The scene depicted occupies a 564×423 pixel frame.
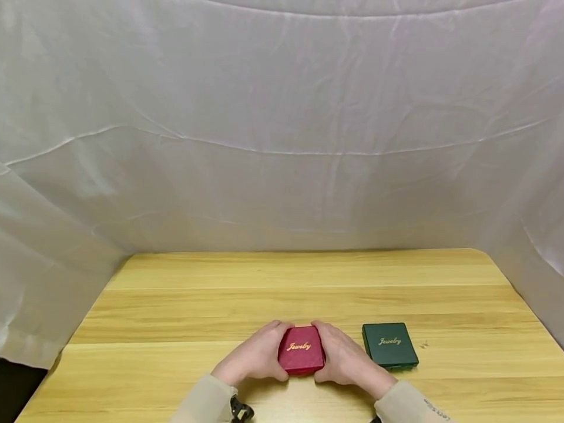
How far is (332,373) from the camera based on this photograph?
0.468 metres

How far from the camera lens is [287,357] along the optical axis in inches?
20.67

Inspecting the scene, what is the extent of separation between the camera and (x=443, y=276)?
70.5 cm

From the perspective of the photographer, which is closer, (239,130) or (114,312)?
(239,130)

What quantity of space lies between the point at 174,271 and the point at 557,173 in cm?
88.8

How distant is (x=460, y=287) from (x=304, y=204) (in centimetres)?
46.4

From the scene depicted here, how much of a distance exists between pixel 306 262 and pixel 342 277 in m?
0.107

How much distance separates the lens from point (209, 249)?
0.825 m

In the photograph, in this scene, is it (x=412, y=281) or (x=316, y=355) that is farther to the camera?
(x=412, y=281)

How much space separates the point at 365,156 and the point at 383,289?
0.380m

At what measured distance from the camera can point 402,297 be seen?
26.00 inches

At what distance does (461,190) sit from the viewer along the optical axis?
0.597 m

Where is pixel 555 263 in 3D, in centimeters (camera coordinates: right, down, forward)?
(55.1, 11.4, 52.4)

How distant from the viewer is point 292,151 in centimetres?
52.0

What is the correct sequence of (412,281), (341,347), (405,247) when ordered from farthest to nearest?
(405,247), (412,281), (341,347)

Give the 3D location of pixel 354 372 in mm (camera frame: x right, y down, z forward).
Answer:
(117, 285, 442)

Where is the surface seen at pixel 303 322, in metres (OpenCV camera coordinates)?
(0.046, 0.256, 0.587)

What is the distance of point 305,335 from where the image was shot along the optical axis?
55.7 centimetres

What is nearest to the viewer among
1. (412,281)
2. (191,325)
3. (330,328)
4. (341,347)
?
(341,347)

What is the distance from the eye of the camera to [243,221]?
2.270 feet

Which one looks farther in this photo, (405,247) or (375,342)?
(405,247)

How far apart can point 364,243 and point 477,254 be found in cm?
32.1

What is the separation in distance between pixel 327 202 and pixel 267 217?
0.490ft
